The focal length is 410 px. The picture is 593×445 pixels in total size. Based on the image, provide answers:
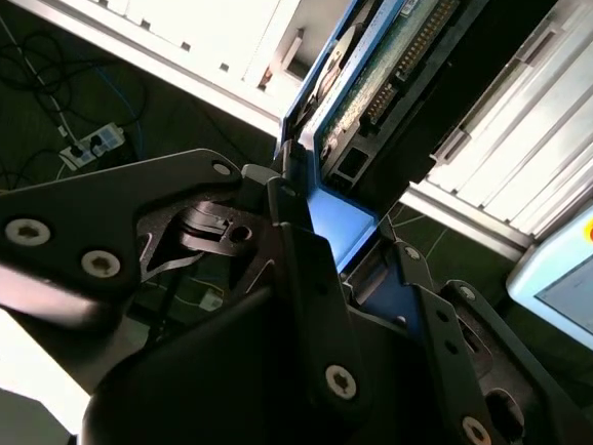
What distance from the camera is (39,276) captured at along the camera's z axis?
0.062 meters

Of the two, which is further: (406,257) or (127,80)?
(127,80)

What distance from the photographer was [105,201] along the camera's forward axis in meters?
0.079

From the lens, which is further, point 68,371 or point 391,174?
point 391,174

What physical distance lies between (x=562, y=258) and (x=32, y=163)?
1.543m

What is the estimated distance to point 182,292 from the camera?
1660 mm

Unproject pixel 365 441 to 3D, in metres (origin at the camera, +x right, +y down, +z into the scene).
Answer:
(0.011, 0.036, 0.066)

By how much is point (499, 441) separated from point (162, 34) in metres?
0.402

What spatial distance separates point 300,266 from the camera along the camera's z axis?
8.6cm

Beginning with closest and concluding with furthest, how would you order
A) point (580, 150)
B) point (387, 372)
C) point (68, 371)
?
point (68, 371), point (387, 372), point (580, 150)

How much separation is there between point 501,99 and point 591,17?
9.5cm

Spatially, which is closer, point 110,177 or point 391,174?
point 110,177

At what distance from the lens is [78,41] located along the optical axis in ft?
3.828

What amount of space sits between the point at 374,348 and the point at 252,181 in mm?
60

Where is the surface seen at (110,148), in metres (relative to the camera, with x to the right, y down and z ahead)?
(-0.620, -0.248, 1.335)

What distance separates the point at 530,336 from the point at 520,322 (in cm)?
12.6

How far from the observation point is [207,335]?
0.231ft

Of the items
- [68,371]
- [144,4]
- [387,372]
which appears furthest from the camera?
[144,4]

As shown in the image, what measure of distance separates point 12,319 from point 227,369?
3.5cm

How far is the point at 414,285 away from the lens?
0.107 m

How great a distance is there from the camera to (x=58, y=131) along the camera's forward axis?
1316 mm

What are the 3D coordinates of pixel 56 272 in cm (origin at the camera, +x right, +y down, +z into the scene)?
(-3.8, 0.8, 6.3)

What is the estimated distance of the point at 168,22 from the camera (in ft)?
1.197
